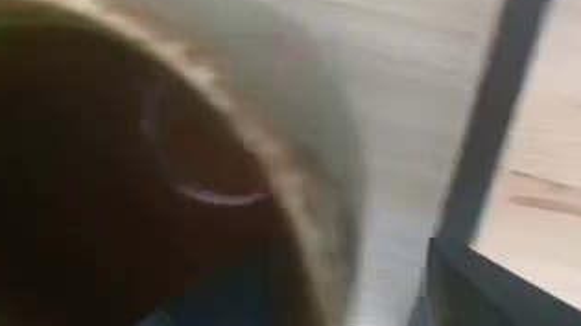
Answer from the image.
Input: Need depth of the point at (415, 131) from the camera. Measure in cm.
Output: Around 18.9 centimeters.
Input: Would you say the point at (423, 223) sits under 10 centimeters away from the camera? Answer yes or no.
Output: No.
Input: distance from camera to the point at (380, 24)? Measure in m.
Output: It's about 0.180 meters away.
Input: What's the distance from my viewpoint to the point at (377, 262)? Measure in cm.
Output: The depth is 20.6 centimeters.
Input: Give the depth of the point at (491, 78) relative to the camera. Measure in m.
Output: Estimated at 0.180 meters.
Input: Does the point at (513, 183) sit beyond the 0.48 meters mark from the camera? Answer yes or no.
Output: No.
